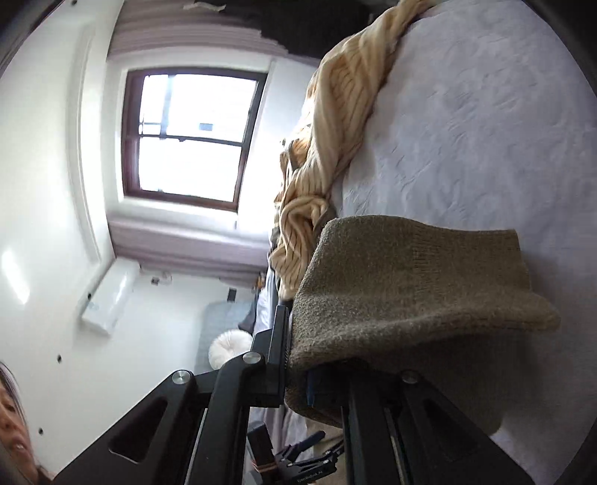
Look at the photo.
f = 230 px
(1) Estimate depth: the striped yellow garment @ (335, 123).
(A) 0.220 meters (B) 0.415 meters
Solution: B
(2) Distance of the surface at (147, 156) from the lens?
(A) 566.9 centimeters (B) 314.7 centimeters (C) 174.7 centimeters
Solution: C
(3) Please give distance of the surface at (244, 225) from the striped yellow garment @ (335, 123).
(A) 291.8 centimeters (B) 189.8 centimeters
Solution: B
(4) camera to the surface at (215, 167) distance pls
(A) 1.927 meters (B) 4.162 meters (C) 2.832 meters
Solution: A
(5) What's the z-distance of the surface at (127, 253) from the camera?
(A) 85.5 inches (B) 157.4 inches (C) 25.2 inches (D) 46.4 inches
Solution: A
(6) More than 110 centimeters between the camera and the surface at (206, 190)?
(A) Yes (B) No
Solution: A
